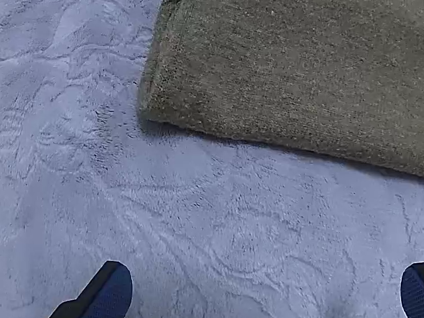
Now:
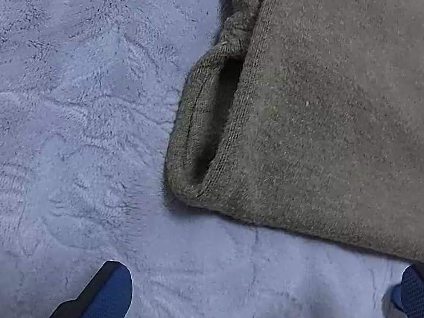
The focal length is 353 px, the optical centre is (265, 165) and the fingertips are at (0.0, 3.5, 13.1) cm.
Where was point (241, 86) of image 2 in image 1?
[181, 4]
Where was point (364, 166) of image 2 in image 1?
[364, 72]
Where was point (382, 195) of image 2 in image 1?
[394, 104]
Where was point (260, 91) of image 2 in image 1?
[201, 4]
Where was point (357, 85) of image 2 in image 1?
out of view
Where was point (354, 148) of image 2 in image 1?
[345, 53]
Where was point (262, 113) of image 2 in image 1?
[212, 26]
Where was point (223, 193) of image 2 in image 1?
[175, 103]
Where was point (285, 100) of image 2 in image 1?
[245, 13]
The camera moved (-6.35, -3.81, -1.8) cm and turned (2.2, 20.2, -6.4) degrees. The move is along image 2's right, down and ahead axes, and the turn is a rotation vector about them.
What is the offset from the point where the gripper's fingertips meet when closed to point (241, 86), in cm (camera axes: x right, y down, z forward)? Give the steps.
Same point in image 1: (181, 4)
Lens distortion: large, but it has little effect on this depth
Without the rotation = (181, 4) rotated by (-2.2, -20.2, 6.4) degrees = (56, -20)
Shift in x = 56 − 241 = -185 px
Pixels from centre = 56 − 265 = -209 px
Depth = (focal length × move right − pixels from centre × move ahead) / shift = (353 × (-6.35) − (-209) × (-1.8)) / (-185) = (-2241.55 − 376.2) / (-185) = -2617.75 / (-185) = 14.2 cm
Right of the camera = (x − centre x) × depth / focal length = (241 − 265) × 14.2 / 353 = -1.0 cm
Down from the camera = (y − centre y) × depth / focal length = (86 − 165) × 14.2 / 353 = -3.2 cm
Offset = (right, down, depth) − fingertips = (-1.0, -3.2, 14.2) − (0.0, 3.5, 13.1) = (-1.0, -6.7, 1.1) cm
Is that point where the fingertips would close? no
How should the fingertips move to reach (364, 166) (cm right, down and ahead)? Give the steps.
Same point in image 1: (364, 72)
Lens distortion: small
Without the rotation = (364, 72) rotated by (-2.2, -20.2, 6.4) degrees = (245, 94)
Shift in x = 245 − 364 = -119 px
Pixels from centre = 245 − 265 = -20 px
Depth = (focal length × move right − pixels from centre × move ahead) / shift = (353 × (-6.35) − (-20) × (-1.8)) / (-119) = (-2241.55 − 36) / (-119) = -2277.55 / (-119) = 19.1 cm
Right of the camera = (x − centre x) × depth / focal length = (364 − 265) × 19.1 / 353 = 5.4 cm
Down from the camera = (y − centre y) × depth / focal length = (166 − 165) × 19.1 / 353 = 0.1 cm
Offset = (right, down, depth) − fingertips = (5.4, 0.1, 19.1) − (0.0, 3.5, 13.1) = (5.4, -3.4, 6.0) cm
Is that point where the fingertips would close? no
